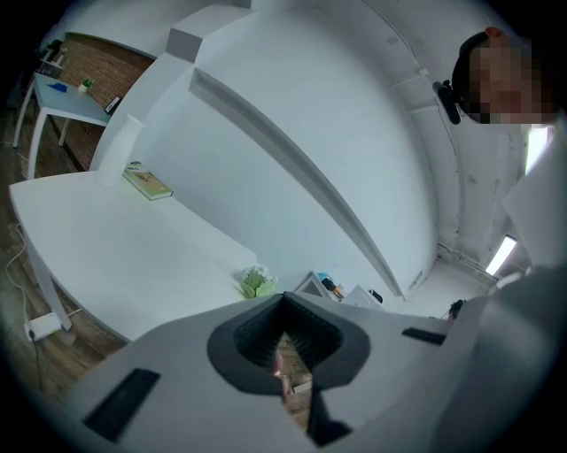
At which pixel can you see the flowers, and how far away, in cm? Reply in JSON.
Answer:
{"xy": [258, 282], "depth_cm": 42.0}

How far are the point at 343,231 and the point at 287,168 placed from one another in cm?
88.7

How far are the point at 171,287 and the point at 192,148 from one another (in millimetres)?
1034

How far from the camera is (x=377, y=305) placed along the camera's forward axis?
2.730 ft

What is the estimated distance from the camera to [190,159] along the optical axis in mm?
849

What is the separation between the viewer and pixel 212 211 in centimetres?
102.5

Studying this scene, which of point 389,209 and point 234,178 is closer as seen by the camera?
point 234,178

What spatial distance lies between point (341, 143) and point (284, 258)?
1.175 metres

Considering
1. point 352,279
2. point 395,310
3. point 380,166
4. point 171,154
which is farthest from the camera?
point 395,310

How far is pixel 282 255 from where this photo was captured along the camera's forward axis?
4.300ft

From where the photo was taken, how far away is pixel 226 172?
0.952 meters

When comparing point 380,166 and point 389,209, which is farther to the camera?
point 389,209

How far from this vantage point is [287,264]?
4.487 feet

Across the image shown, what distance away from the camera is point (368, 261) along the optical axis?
1.679m

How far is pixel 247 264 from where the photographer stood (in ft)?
2.021

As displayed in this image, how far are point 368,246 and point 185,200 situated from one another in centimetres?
205.8

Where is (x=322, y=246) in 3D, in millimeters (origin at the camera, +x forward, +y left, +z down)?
(1388, -436, 208)

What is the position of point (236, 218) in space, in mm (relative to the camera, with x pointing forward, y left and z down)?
(1091, 388, -68)

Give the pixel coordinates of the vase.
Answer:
(120, 149)
